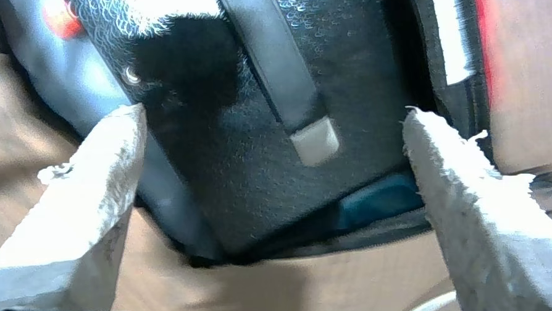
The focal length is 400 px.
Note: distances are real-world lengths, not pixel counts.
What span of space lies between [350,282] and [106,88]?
13.98 inches

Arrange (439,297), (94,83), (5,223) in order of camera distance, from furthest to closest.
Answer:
1. (439,297)
2. (5,223)
3. (94,83)

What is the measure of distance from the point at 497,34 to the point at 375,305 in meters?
0.31

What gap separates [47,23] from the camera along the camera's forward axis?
0.587ft

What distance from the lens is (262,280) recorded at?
17.10 inches

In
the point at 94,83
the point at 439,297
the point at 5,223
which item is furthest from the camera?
the point at 439,297

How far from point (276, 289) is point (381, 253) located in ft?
0.40

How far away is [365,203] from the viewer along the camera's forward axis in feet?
0.79

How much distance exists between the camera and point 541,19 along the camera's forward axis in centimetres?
37.1

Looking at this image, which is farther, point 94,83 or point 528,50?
point 528,50

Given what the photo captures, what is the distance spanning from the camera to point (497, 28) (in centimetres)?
36.8

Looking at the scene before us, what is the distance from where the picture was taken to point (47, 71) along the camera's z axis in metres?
0.19

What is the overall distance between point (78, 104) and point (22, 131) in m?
0.18

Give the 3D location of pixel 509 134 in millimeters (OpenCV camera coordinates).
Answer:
(228, -21, 407)

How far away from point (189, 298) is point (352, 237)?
0.827ft

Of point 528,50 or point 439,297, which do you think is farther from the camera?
point 439,297

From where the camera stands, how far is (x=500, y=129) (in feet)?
1.33

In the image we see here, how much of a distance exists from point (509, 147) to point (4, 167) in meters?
0.48

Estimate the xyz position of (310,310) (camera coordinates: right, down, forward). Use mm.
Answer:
(38, 176, 460)

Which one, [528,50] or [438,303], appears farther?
[438,303]

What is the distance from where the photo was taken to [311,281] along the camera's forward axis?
446 millimetres

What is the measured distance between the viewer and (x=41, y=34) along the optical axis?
0.590 feet

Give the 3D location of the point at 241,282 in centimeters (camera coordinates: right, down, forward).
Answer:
(-3.9, 13.7, 43.1)
